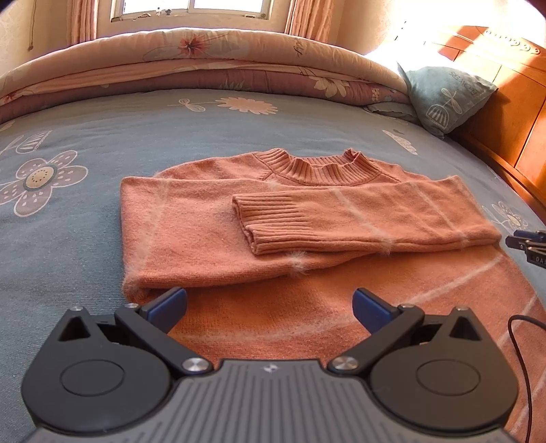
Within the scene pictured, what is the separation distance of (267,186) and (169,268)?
0.149 m

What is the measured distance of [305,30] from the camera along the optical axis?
1.666 meters

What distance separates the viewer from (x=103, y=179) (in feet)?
0.852

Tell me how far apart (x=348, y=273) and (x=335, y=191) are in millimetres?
116

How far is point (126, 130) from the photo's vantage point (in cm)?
37.3

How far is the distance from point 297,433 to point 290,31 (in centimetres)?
236.9

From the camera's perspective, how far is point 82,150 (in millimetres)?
307

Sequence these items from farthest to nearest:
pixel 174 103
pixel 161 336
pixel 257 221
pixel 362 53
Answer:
1. pixel 362 53
2. pixel 174 103
3. pixel 257 221
4. pixel 161 336

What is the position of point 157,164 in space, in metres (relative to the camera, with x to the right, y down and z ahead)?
(-0.145, -0.084, 0.298)

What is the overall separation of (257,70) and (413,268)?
715mm

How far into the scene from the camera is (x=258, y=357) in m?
0.144

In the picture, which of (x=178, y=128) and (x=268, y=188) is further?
(x=178, y=128)

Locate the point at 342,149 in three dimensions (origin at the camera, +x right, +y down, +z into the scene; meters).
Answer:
(0.129, -0.146, 0.430)

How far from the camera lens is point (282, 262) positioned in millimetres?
187

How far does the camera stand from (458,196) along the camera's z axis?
330 mm

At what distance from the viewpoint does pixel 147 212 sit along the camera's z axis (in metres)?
0.202

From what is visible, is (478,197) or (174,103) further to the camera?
(174,103)

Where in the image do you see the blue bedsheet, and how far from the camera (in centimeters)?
[102, 136], 34.8 centimeters
